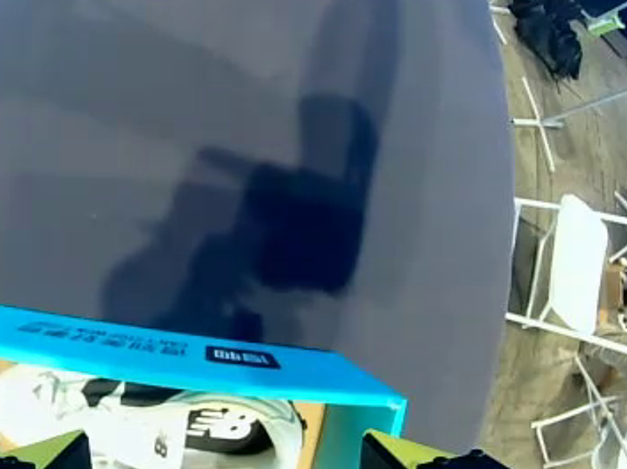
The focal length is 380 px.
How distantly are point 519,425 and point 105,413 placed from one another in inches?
70.76

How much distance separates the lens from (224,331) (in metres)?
0.342

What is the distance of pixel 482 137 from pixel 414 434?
1.243 feet

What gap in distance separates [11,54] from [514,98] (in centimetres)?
185.8

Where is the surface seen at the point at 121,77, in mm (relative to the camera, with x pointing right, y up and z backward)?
(-189, 175, -337)

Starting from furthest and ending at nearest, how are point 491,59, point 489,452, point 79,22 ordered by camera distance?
point 489,452
point 491,59
point 79,22

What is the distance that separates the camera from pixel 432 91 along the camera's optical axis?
0.439 metres

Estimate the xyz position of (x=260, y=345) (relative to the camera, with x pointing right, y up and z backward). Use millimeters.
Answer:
(-49, -104, -341)

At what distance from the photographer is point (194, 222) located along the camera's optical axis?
1.128 ft

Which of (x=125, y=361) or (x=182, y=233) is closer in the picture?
(x=125, y=361)

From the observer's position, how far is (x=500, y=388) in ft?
4.485

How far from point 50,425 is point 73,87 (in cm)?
33.7

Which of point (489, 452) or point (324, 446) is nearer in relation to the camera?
point (324, 446)

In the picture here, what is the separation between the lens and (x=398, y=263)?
40.1 centimetres

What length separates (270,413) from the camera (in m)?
0.256

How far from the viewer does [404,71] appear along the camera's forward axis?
1.412 feet

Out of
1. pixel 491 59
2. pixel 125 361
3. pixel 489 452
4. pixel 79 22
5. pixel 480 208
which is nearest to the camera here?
pixel 125 361

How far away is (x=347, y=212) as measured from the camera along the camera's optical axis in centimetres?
38.8

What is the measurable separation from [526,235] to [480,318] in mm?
1261

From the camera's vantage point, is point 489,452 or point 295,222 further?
point 489,452

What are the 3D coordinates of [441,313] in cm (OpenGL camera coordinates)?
(15.1, -8.5, -41.2)

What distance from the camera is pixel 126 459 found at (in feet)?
0.696

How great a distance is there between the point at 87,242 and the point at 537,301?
1.683 metres
